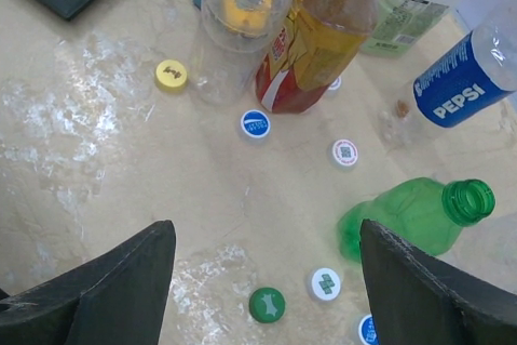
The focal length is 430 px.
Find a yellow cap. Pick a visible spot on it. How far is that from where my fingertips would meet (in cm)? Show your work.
Where the fingertips would meet: at (266, 230), depth ≈ 14.9 cm
Yellow cap: at (172, 76), depth ≈ 39.3 cm
Forward = object depth - fingertip depth = 39.3 - 14.9 = 24.4 cm
Right of the fingertips ≈ -9.0 cm
Down from the fingertips ≈ -11.3 cm
Straight-line distance = sqrt(forward^2 + right^2 + down^2) = sqrt(24.4^2 + (-9.0)^2 + (-11.3)^2) = 28.4 cm
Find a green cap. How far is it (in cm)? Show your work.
Position in the image: (268, 305)
Edge pixels: (249, 305), (284, 305)
Span in the image = 284 - 249 = 35 px
Physical span ≈ 2.9 cm
Depth = focal length * physical span / span in the image = 430 * 2.9 / 35 = 35.6 cm
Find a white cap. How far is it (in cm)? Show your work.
Position in the image: (323, 281)
Edge pixels: (324, 267), (324, 301)
Span in the image = 301 - 267 = 34 px
Physical span ≈ 2.9 cm
Depth = focal length * physical span / span in the image = 430 * 2.9 / 34 = 36.7 cm
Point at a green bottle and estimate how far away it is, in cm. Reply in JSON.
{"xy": [426, 211], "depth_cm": 30.1}
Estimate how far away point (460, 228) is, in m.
0.30
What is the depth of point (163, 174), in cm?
37.5
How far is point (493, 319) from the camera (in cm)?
6.3
